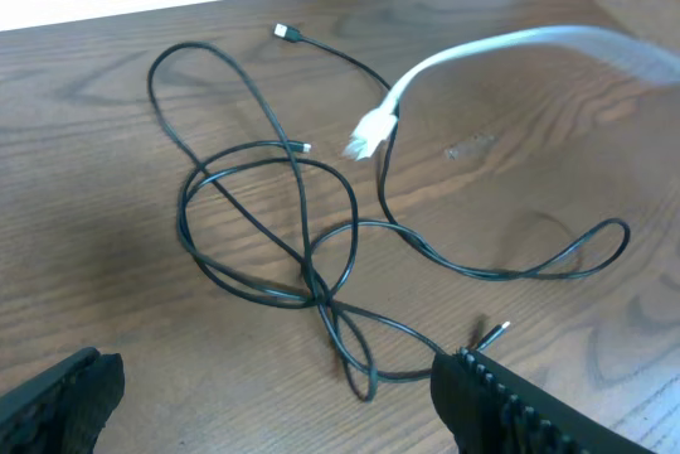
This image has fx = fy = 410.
Prompt: How far to the side of the end effector does the white plug at (x=373, y=130) lie?
Response: Right by 10.4 cm.

Prompt: Is the white plug at (x=373, y=130) beyond where the jaws end up after a 70 cm advance along their pointing direction?
Response: No.

